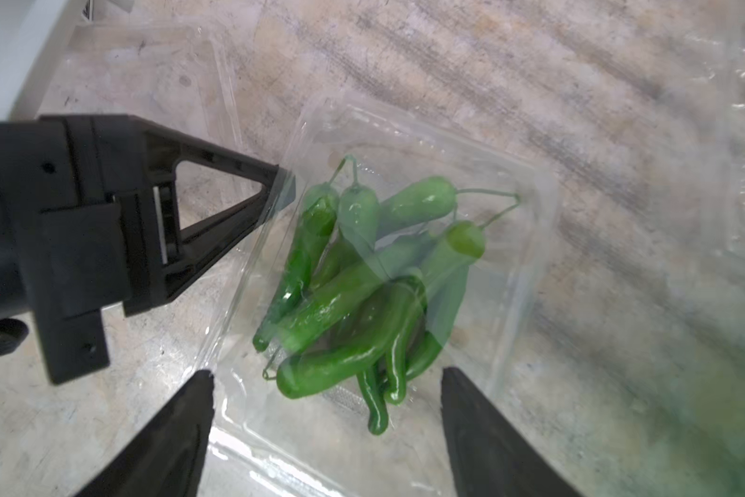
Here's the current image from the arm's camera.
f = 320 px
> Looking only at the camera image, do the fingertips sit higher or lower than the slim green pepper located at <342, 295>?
lower
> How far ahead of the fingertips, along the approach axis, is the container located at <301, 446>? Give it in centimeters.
5.3 cm
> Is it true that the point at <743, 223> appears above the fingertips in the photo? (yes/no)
yes
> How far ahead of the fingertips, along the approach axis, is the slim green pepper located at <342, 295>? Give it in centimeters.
6.0 cm
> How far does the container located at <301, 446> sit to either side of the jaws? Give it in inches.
0.7 in left
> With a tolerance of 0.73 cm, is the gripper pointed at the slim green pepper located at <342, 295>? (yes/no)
no
